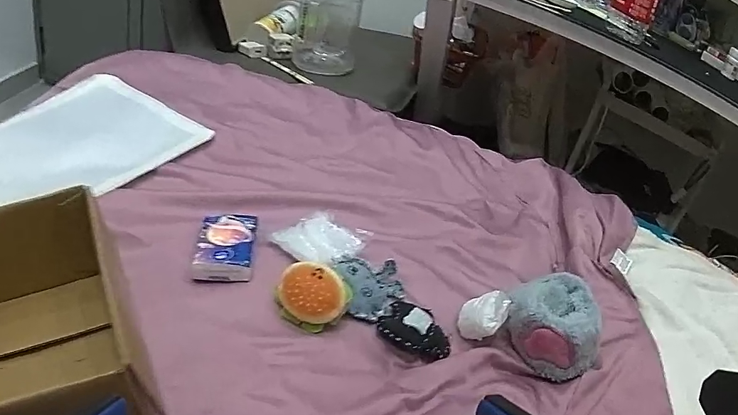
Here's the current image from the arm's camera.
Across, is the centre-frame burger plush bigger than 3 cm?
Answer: Yes
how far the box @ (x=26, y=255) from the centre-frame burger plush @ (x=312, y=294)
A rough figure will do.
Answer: Just about 24 cm.
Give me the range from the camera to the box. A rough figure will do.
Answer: It's roughly 40 cm from the lens.
